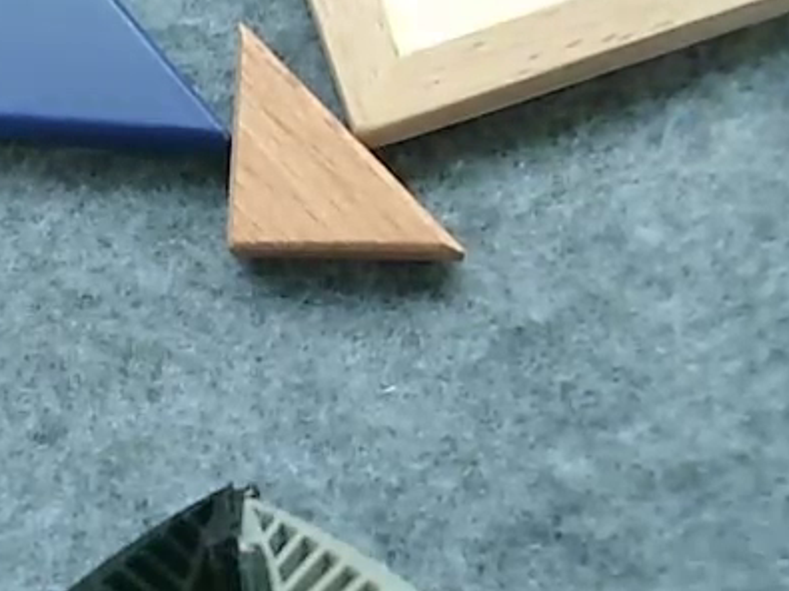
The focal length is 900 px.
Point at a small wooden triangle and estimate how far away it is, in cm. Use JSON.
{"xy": [314, 194], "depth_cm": 13.0}
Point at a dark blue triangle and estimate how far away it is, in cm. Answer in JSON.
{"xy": [42, 58], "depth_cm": 13.7}
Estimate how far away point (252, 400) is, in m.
0.137
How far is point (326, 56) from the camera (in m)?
0.133
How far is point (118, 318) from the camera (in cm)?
14.1
